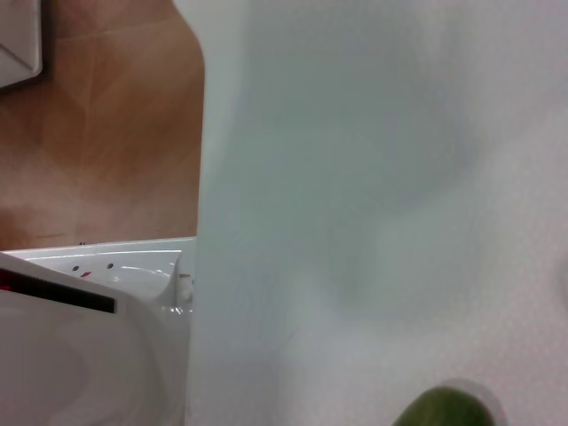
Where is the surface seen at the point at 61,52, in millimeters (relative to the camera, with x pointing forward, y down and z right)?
(1316, -394, -553)

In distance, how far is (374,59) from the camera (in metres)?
0.258

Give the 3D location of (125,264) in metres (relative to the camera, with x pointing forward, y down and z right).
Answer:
(0.750, 0.070, -0.228)

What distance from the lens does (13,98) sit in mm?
1311

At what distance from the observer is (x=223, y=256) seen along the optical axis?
0.248m

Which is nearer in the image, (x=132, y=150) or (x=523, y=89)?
(x=523, y=89)

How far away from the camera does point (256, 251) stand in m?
0.246

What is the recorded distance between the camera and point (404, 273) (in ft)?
0.758

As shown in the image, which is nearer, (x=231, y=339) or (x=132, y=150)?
(x=231, y=339)

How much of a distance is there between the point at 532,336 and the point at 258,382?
113 millimetres

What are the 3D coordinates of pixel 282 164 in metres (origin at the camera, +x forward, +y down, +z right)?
(0.254, -0.024, -0.003)

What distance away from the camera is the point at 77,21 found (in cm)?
132.5

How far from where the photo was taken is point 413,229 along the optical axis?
235mm

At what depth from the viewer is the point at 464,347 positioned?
0.721ft

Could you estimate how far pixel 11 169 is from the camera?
1263mm

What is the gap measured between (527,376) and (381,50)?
158 mm

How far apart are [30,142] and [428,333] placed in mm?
1260

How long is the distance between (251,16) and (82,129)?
108.2 cm

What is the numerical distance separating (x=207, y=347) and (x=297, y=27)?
16.0cm

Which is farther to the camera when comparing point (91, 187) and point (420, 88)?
point (91, 187)

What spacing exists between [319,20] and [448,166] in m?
0.098
